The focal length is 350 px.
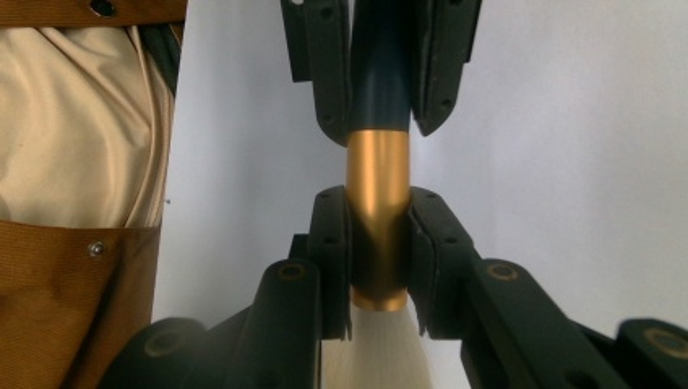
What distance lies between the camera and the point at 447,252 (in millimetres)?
71

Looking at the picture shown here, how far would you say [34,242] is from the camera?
175mm

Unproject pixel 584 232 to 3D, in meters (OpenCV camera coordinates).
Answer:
(0.101, 0.016, 0.145)

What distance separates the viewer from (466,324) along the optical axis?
7.1cm

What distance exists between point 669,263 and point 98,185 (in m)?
0.293

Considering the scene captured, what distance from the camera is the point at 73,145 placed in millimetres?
209

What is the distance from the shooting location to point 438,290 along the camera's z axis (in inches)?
2.83

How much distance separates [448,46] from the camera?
72mm

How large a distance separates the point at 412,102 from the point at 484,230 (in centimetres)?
8.8

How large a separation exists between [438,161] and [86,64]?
23.1cm

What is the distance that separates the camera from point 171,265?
0.165 m

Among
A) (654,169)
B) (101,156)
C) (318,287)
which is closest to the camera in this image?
(318,287)

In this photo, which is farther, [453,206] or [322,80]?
[453,206]

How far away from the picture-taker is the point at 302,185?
0.161 m

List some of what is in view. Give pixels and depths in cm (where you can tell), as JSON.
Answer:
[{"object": "pale bristles", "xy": [374, 347]}, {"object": "navy handle", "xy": [378, 80], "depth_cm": 7.8}, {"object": "gold ferrule", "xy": [377, 219], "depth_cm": 8.0}]

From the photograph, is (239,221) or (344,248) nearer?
(344,248)

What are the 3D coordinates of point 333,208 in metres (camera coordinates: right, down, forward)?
(-0.002, 0.003, 0.085)

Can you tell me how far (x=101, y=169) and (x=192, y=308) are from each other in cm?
11.8
